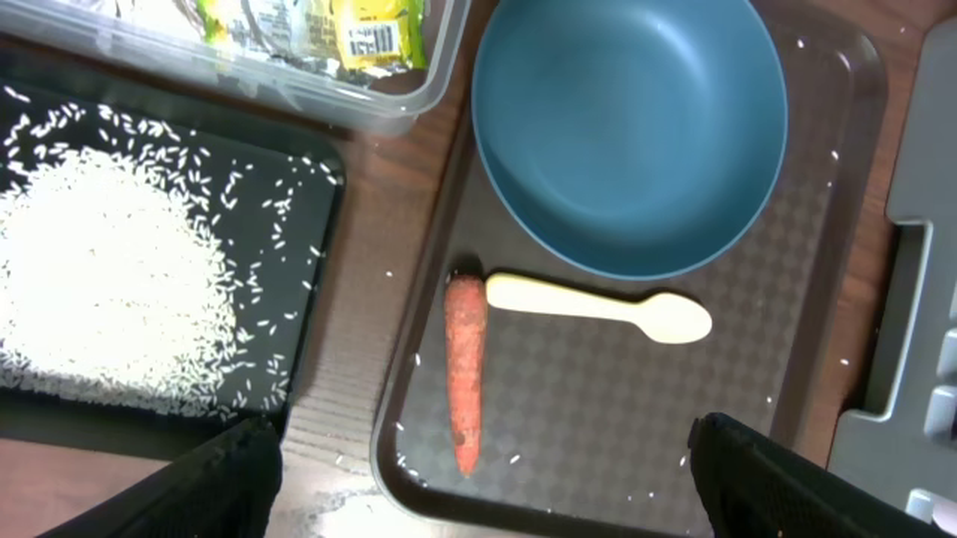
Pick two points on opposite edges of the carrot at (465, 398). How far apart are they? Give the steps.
Actual span: about 12.8 cm
Edge pixels: (465, 277), (465, 475)
Span in the image = 475 - 277 = 198 px
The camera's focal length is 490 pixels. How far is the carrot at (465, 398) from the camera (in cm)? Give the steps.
Depth = focal length * actual span / span in the image = 490 * 12.8 / 198 = 31.7 cm
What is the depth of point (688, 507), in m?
0.351
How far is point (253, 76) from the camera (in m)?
0.244
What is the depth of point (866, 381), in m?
0.380
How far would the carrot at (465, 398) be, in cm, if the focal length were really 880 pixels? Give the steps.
Depth = focal length * actual span / span in the image = 880 * 12.8 / 198 = 56.9 cm
